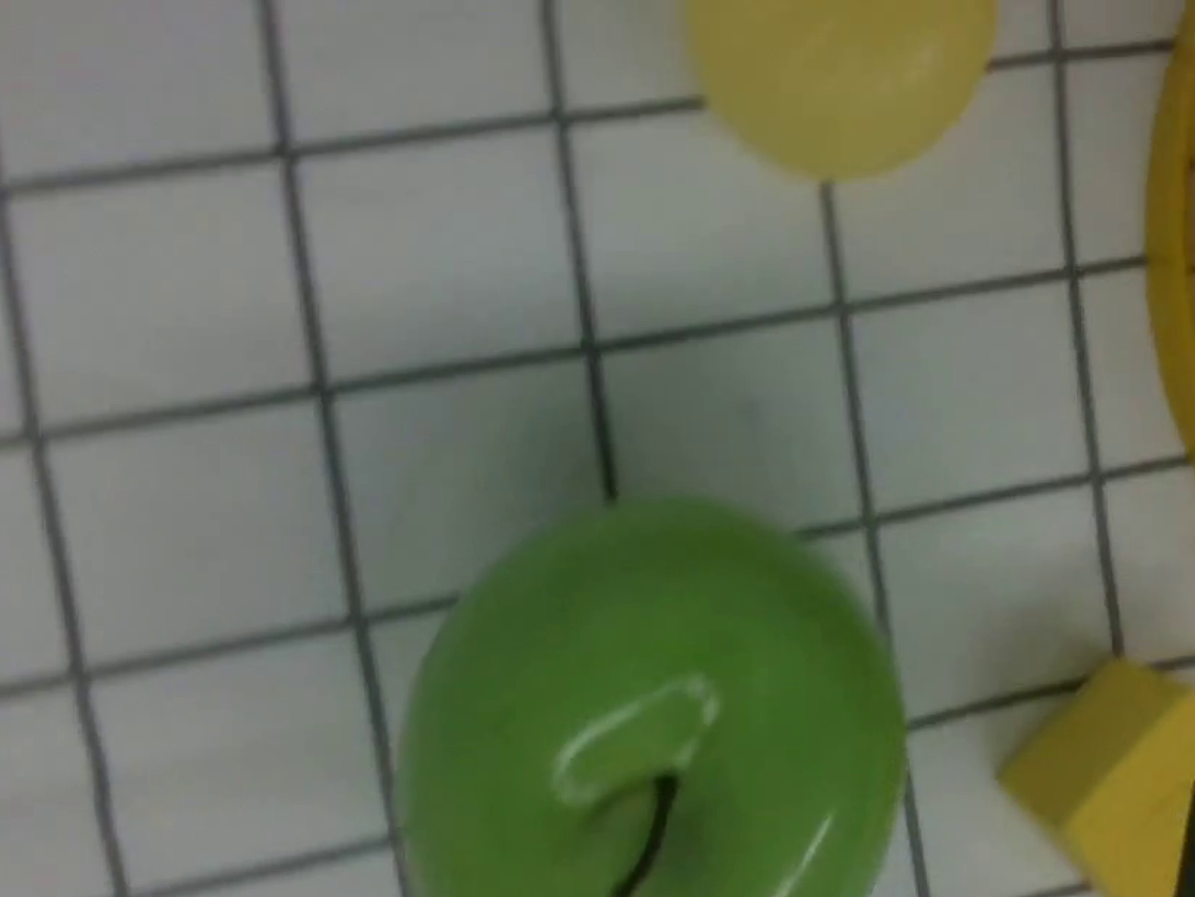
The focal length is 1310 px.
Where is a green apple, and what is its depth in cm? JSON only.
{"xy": [656, 738], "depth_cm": 18.1}
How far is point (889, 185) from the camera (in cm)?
25.0
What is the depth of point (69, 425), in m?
0.23
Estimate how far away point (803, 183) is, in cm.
24.7
